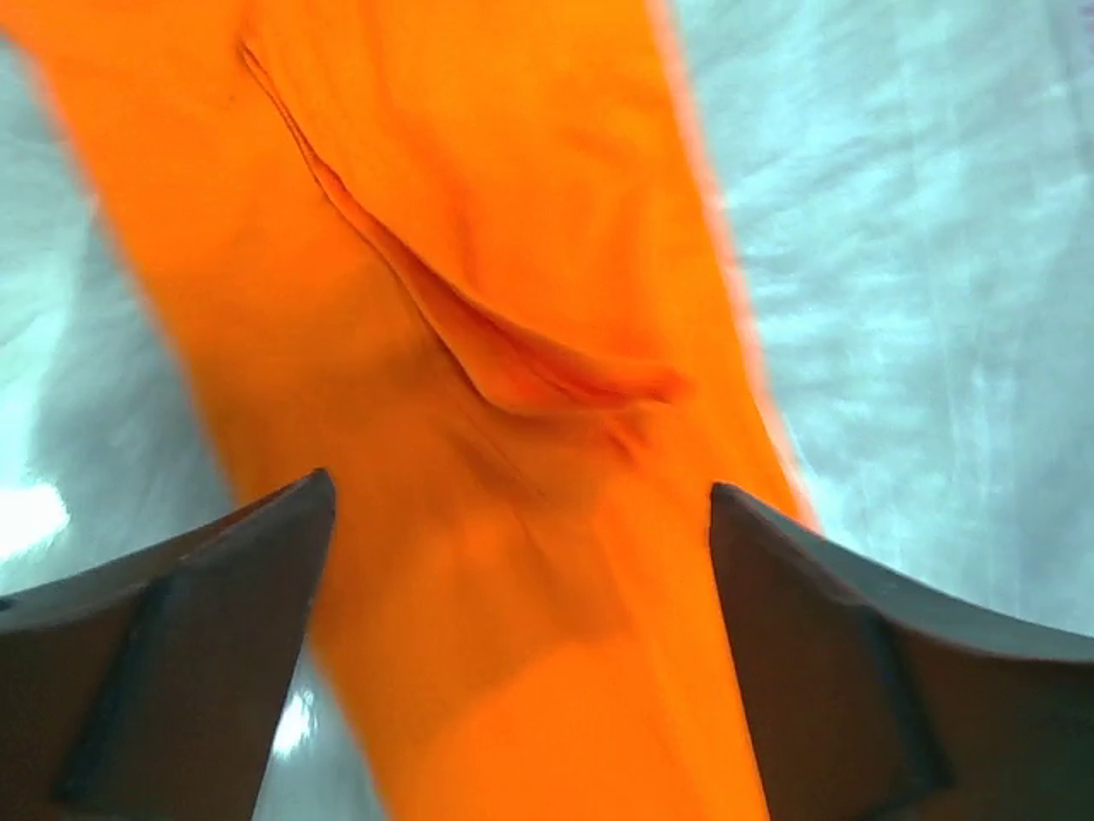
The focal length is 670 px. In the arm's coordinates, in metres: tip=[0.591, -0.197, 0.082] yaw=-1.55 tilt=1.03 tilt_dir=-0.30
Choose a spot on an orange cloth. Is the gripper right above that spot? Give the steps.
Orange cloth: pixel (416, 243)
Spot straight below the gripper: (435, 485)
Gap right in the image ~ -0.011 m
Gap up in the image ~ 0.070 m
Image right, in the arm's axes = (cos(yaw), sin(yaw)) = (cos(-1.55), sin(-1.55)) = (0.021, -1.000)
Image up, in the arm's axes = (-sin(yaw), cos(yaw)) = (1.000, 0.021)
Move = gap right * image right + gap up * image up = -0.011 * (0.021, -1.000) + 0.070 * (1.000, 0.021) = (0.070, 0.012) m
New position = tip + move = (0.591, -0.197) + (0.070, 0.012) = (0.661, -0.185) m
Distance to move = sqrt(0.070**2 + 0.012**2) = 0.071 m
Lined up (within 0.02 m)? 0.071 >= 0.02, so no
